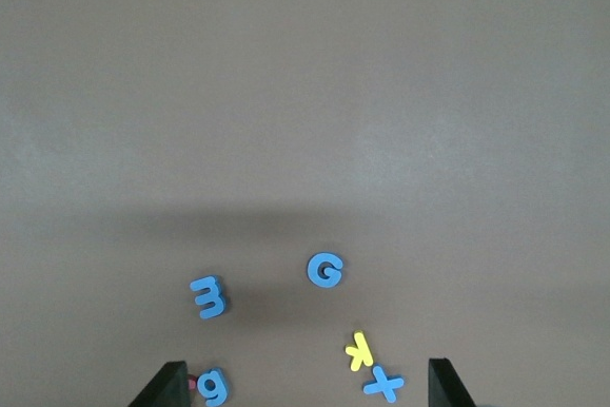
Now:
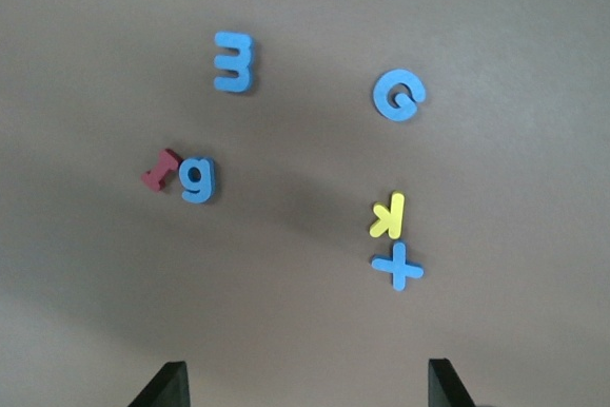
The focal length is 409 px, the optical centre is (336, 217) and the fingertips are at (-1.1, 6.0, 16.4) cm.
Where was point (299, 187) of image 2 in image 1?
[287, 359]
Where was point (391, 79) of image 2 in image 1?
[315, 262]
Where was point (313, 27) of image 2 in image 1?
[251, 253]
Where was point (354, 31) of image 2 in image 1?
[278, 243]
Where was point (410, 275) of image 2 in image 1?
[395, 387]
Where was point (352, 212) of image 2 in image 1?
[332, 360]
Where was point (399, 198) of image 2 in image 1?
[360, 335]
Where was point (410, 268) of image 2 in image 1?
[392, 381]
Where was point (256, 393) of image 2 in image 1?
out of view
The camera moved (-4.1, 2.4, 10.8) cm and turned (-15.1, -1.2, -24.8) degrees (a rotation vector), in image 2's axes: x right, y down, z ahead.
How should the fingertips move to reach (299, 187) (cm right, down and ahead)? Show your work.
Same point in image 1: (287, 359)
Lens distortion: small
Without the rotation = (287, 359) rotated by (15.1, 1.2, 24.8) degrees = (268, 219)
Shift in y = 219 − 187 = 32 px
Pixels from centre = 219 − 217 = 2 px
Depth = (focal length × move down − pixels from centre × move ahead) ÷ shift = (409 × 2.4 − 2 × 10.8) ÷ 32 = (981.6 − 21.6) ÷ 32 = 960 ÷ 32 = 30.0 cm
Right of the camera = (x − centre x) × depth ÷ focal length = (299 − 336) × 30.0 ÷ 409 = -2.7 cm
Down from the camera = (y − centre y) × depth ÷ focal length = (187 − 217) × 30.0 ÷ 409 = -2.2 cm
Offset = (right, down, depth) − fingertips = (-2.7, -2.2, 30.0) − (-1.1, 6.0, 16.4) = (-1.6, -8.2, 13.6) cm
If I closed now, would that point be between the fingertips? no
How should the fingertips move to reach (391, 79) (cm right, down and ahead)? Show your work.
Same point in image 1: (315, 262)
Lens distortion: small
Without the rotation = (315, 262) rotated by (15.1, 1.2, 24.8) degrees = (329, 146)
Shift in y = 146 − 79 = 67 px
Pixels from centre = 146 − 217 = -71 px
Depth = (focal length × move down − pixels from centre × move ahead) ÷ shift = (409 × 2.4 − (-71) × 10.8) ÷ 67 = (981.6 − (-766.8)) ÷ 67 = 1748.4 ÷ 67 = 26.1 cm
Right of the camera = (x − centre x) × depth ÷ focal length = (391 − 336) × 26.1 ÷ 409 = 3.5 cm
Down from the camera = (y − centre y) × depth ÷ focal length = (79 − 217) × 26.1 ÷ 409 = -8.8 cm
Offset = (right, down, depth) − fingertips = (3.5, -8.8, 26.1) − (-1.1, 6.0, 16.4) = (4.6, -14.8, 9.7) cm
If I closed now, would that point be between the fingertips? no
